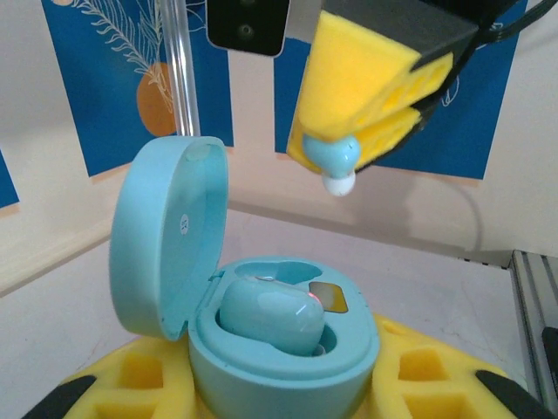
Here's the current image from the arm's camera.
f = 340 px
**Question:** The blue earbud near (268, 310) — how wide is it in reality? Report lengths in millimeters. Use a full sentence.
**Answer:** The blue earbud near (268, 310) has a width of 12 millimeters.

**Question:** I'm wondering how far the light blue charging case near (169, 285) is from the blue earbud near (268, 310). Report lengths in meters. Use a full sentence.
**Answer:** The distance of the blue earbud near (268, 310) from the light blue charging case near (169, 285) is about 0.023 meters.

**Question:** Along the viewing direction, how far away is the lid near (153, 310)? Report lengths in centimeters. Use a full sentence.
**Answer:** The range from the camera to the lid near (153, 310) is 5.6 centimeters.

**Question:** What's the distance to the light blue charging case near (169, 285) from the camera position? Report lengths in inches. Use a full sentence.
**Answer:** Along the camera's viewing axis, the light blue charging case near (169, 285) is 2.8 inches out.

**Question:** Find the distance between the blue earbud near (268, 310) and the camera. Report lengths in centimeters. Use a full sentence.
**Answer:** From where the picture was taken, the blue earbud near (268, 310) is about 6.3 centimeters away.

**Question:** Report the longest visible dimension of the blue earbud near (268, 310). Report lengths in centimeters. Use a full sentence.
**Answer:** Measured end to end, the blue earbud near (268, 310) is approximately 2.0 centimeters.

